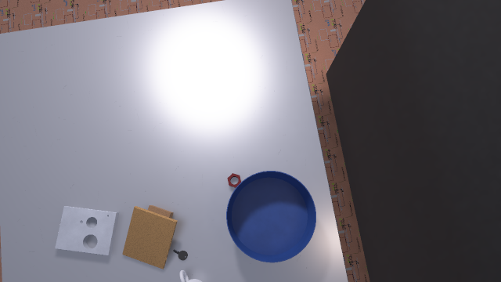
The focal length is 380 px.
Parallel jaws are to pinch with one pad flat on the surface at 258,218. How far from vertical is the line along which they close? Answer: 0 degrees
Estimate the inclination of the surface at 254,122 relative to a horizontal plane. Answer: 0 degrees
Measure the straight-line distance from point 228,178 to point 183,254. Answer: 25.9 cm
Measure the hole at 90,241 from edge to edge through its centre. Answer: 4.2 cm
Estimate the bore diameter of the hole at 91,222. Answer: 3.2 cm
